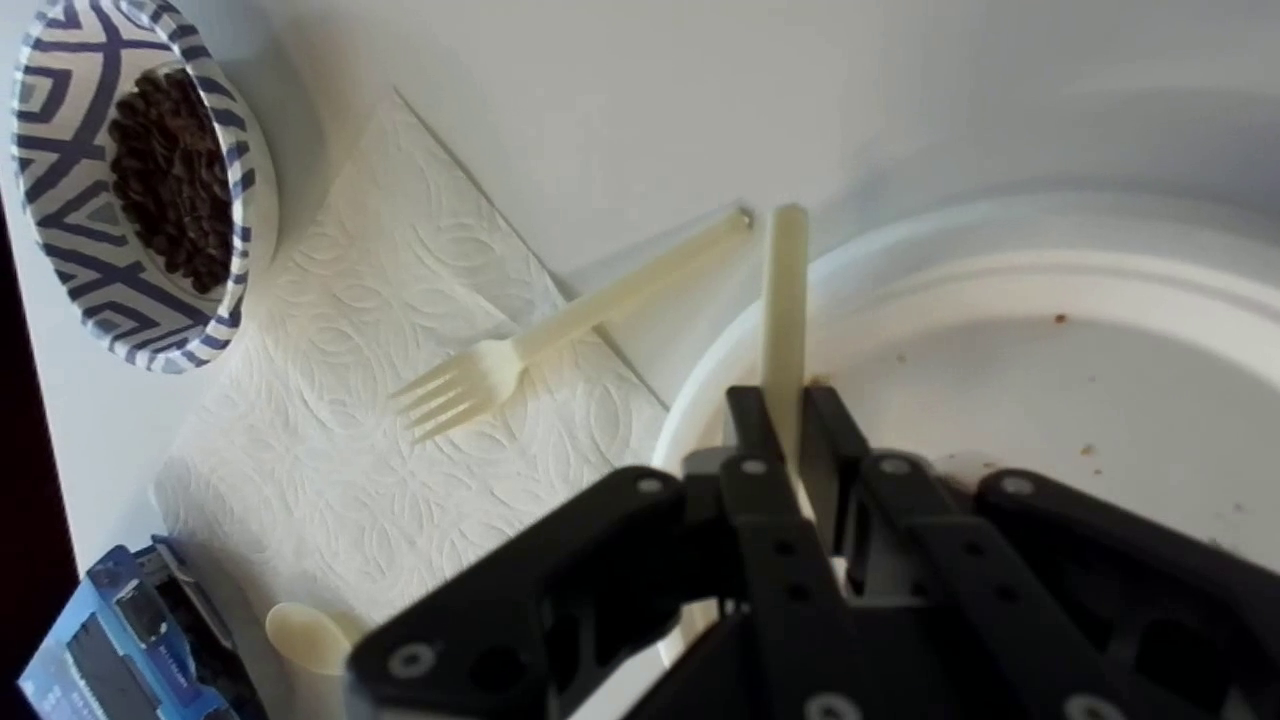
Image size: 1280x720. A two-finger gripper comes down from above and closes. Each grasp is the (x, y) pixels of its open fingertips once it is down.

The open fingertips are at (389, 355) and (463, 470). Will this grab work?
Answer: Yes

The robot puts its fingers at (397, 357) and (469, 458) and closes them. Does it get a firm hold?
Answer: Yes

